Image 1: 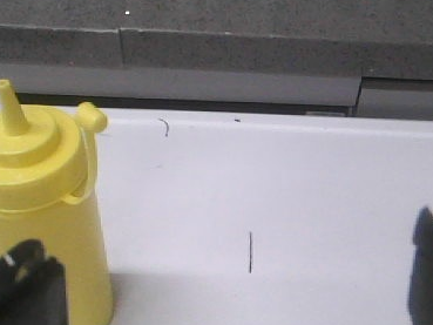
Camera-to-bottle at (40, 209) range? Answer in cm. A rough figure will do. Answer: around 29 cm
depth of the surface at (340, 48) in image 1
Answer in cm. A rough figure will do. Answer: around 50 cm
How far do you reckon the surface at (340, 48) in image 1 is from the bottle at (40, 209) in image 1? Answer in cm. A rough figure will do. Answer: around 31 cm
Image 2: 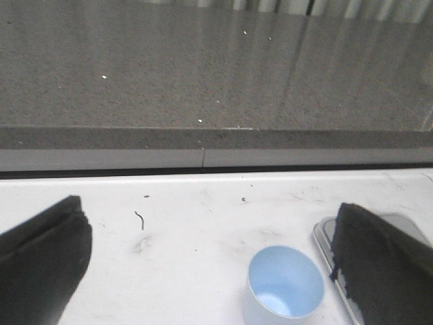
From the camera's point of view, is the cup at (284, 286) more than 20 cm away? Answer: yes
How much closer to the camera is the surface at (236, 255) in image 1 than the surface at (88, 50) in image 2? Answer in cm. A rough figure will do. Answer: 21 cm
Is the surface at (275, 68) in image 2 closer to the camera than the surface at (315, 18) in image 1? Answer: no
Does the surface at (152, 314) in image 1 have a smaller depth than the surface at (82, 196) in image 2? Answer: yes
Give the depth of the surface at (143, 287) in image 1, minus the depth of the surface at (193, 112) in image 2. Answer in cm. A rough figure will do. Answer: -9 cm
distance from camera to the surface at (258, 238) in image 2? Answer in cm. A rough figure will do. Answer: around 46 cm
